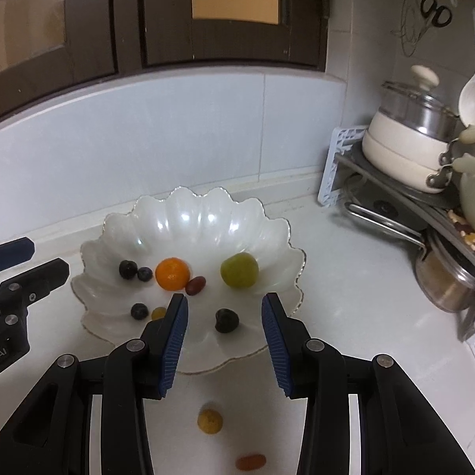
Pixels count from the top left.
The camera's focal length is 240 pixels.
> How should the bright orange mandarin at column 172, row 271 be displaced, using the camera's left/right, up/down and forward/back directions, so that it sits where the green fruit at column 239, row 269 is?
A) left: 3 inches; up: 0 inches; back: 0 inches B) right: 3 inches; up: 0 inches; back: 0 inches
B
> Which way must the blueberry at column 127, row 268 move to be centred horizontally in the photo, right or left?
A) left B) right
B
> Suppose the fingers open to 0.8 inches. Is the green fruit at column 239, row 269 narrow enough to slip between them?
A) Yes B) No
B
